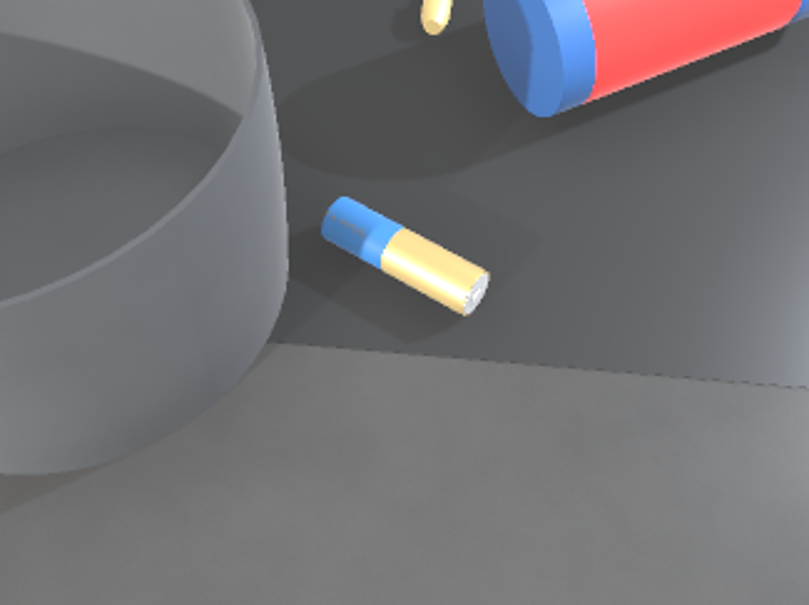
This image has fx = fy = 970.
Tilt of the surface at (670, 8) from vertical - 32°
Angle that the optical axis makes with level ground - 56°
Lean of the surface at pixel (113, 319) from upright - 2°
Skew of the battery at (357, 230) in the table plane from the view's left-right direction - 35°
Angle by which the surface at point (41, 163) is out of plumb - 90°
